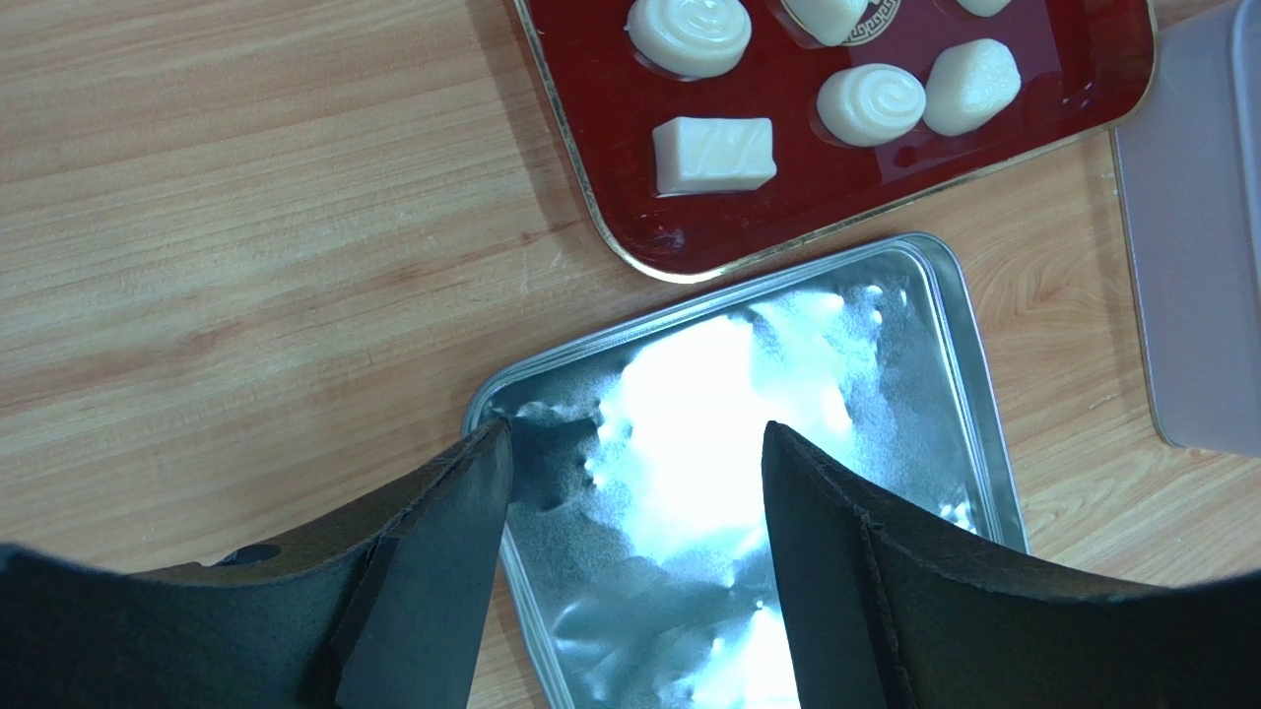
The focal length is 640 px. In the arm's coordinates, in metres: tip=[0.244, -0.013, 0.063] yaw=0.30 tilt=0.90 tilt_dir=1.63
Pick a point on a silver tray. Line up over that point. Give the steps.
Silver tray: pixel (829, 348)
Going straight down, the gripper lands at: (587, 418)
Gap right in the picture ≈ 0.088 m
Gap up in the picture ≈ 0.023 m
Picture right, in the arm's axes = (cos(yaw), sin(yaw)) = (cos(0.30), sin(0.30)) = (0.955, 0.296)
Picture up, in the arm's axes = (-sin(yaw), cos(yaw)) = (-0.296, 0.955)
Move = gap right * picture right + gap up * picture up = 0.088 * (0.955, 0.296) + 0.023 * (-0.296, 0.955) = (0.077, 0.048) m
New position = tip + move = (0.244, -0.013) + (0.077, 0.048) = (0.321, 0.035) m
Distance to move = sqrt(0.077^2 + 0.048^2) = 0.091 m
Already lined up (within 0.02 m)? 0.091 >= 0.02, so no
